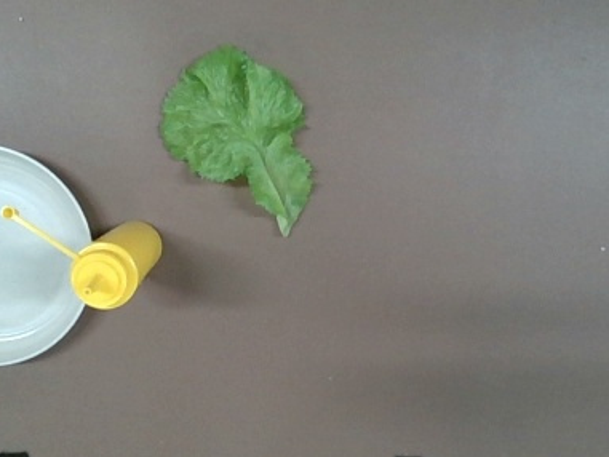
### What's the distance to the lettuce leaf from the camera position (inches)? A rough figure will do.
Around 21 in.

### Looking at the picture, what's the actual width of the lettuce leaf (inches)? A rough figure will do.
Around 6 in.

